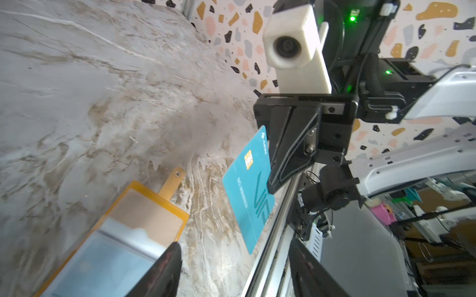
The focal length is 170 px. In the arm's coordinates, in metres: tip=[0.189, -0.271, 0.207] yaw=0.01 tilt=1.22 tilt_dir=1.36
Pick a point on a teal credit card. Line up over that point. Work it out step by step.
Teal credit card: pixel (245, 178)
Going straight down, the gripper lands at: (156, 283)
Gap right in the image ≈ 0.002 m
Gap up in the image ≈ 0.040 m
Image right, in the arm's axes = (cos(yaw), sin(yaw)) = (cos(0.01), sin(0.01)) = (1.000, 0.010)
Image up, in the arm's axes = (-sin(yaw), cos(yaw)) = (-0.010, 1.000)
Move = gap right * image right + gap up * image up = 0.002 * (1.000, 0.010) + 0.040 * (-0.010, 1.000) = (0.002, 0.040) m
Goal = tip + move = (0.189, -0.271) + (0.002, 0.040) = (0.191, -0.231) m
Distance to move = sqrt(0.002^2 + 0.040^2) = 0.040 m
Lined up already (within 0.02 m)? 0.040 >= 0.02, so no
